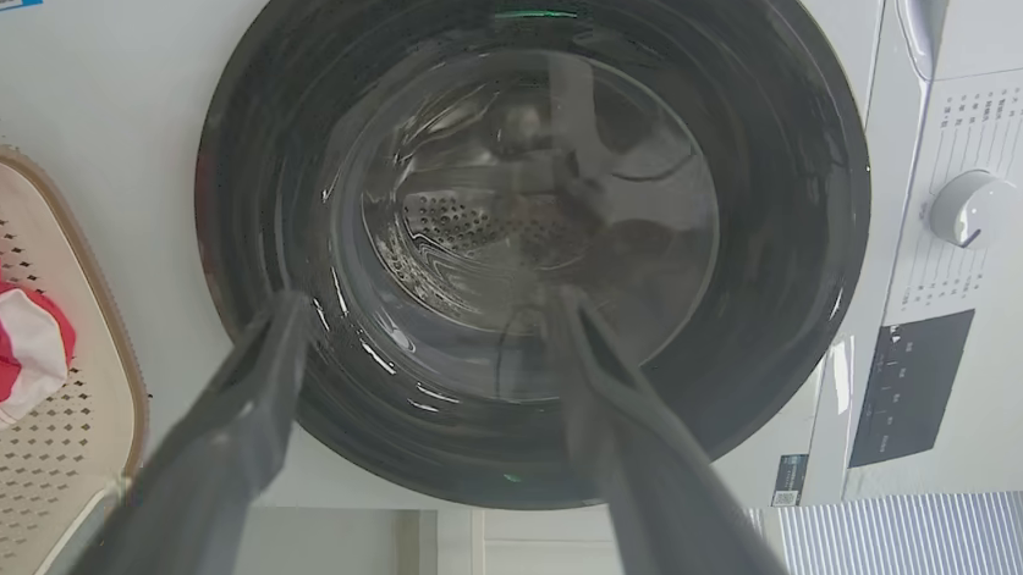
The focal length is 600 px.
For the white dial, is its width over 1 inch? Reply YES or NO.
YES
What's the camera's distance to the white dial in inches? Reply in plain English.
It's roughly 16.6 inches from the lens.
